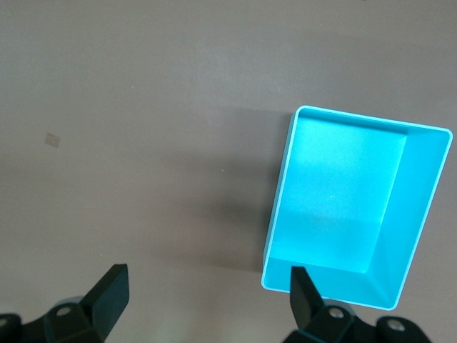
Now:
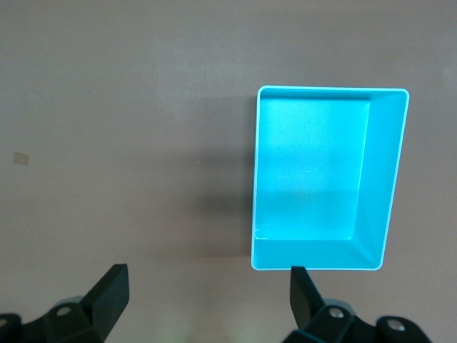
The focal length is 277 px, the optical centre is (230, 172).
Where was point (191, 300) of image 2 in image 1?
[192, 307]
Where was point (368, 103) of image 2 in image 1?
[405, 138]
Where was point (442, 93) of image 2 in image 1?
out of view
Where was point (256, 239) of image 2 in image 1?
[269, 257]
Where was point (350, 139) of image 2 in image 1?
[380, 171]
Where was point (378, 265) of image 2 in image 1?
[392, 305]
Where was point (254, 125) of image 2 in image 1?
[285, 142]
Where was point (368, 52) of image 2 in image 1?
[412, 86]
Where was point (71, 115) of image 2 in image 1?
[107, 105]
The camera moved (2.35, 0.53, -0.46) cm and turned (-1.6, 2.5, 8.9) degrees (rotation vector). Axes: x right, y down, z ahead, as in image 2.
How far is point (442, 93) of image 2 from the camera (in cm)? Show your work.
Match in image 1: out of view, so can't triangulate
Estimated depth ~ 52.9 cm
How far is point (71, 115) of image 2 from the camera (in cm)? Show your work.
Match in image 1: (107, 105)
Lens distortion: small
Corrected for the turn = (107, 105) rotated by (1.6, -2.5, -8.9) degrees = (82, 117)
Parallax in x = 82 - 71 = 11 px
Pixels from centre = 82 - 230 = -148 px
Depth = (focal length * move right - pixels from centre * move ahead) / parallax = (277 * 2.35 - (-148) * (-0.46)) / 11 = (650.95 - 68.08) / 11 = 582.87 / 11 = 53.0 cm
